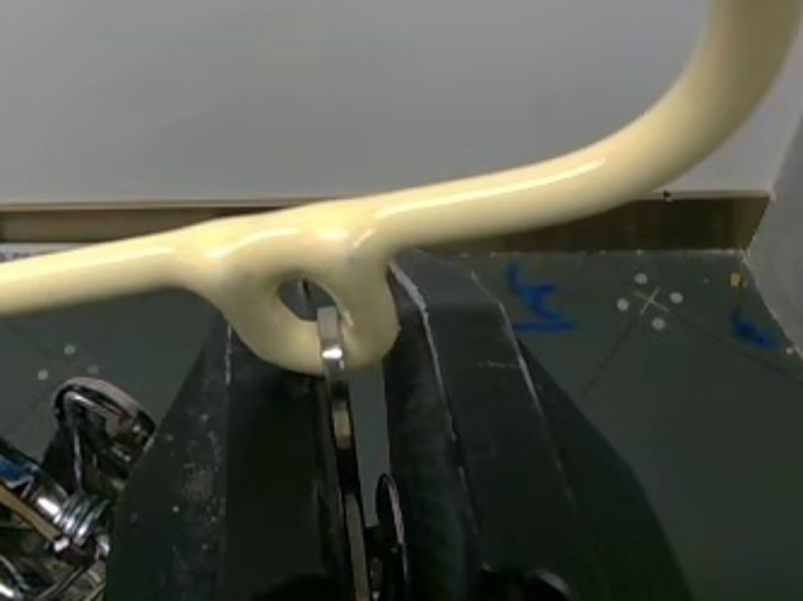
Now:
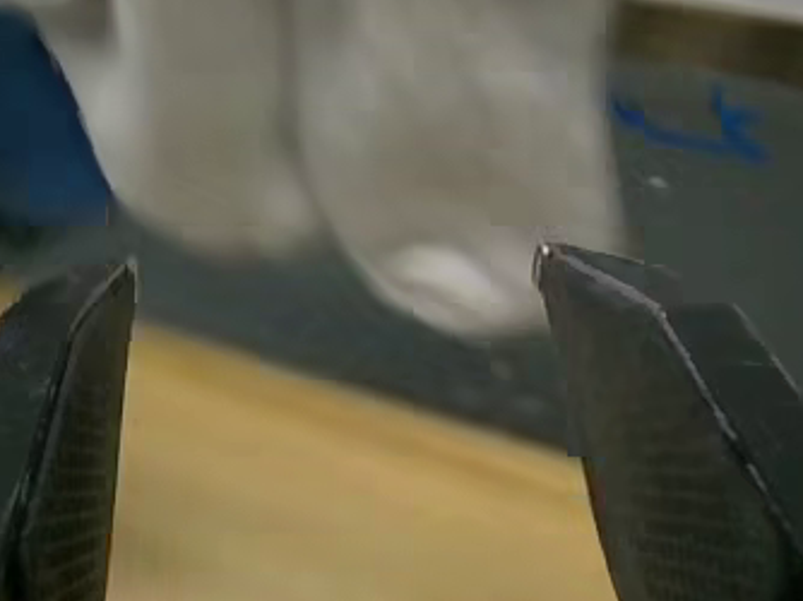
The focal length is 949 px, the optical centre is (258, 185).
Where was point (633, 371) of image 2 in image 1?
on the gripper
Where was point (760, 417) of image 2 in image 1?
on the gripper
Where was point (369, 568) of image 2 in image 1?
out of view
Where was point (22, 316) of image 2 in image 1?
on the gripper
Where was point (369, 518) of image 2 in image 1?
out of view
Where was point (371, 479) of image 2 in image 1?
out of view
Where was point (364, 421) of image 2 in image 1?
out of view
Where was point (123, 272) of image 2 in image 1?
on the gripper
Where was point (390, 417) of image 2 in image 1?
out of view
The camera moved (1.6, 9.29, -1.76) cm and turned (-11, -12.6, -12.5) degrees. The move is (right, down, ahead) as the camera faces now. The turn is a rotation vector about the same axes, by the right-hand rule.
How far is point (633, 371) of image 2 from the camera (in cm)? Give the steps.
Match in image 1: it moves with the camera, so can't triangulate
Estimated depth ≈ 8.2 cm
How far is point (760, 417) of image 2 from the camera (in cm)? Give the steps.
Match in image 1: it moves with the camera, so can't triangulate
Estimated depth ≈ 6.6 cm
